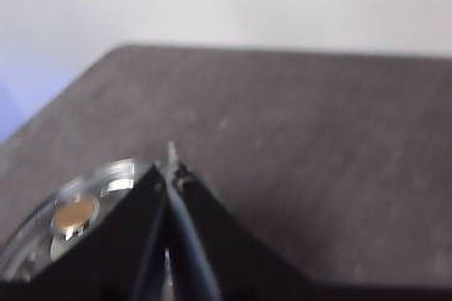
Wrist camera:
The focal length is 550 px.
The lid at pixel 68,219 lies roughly 37.6 cm from the fingertips.
